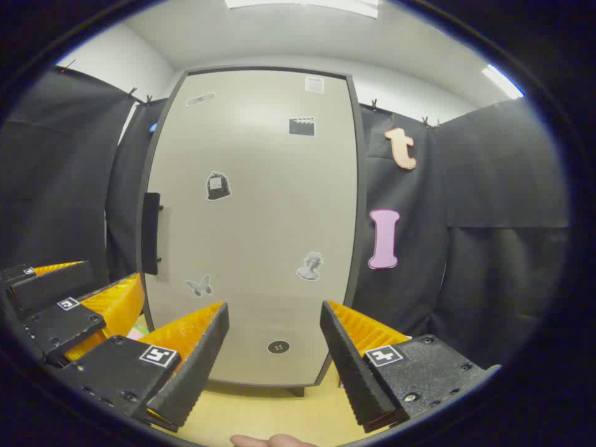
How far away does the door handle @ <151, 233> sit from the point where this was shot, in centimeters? 23.9cm
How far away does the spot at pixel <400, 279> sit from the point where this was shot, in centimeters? 91.2cm
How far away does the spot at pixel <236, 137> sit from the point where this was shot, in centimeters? 28.9cm
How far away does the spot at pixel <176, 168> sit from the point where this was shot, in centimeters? 27.5cm
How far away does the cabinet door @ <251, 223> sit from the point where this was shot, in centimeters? 29.1cm
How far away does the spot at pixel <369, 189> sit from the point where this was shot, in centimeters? 92.1cm
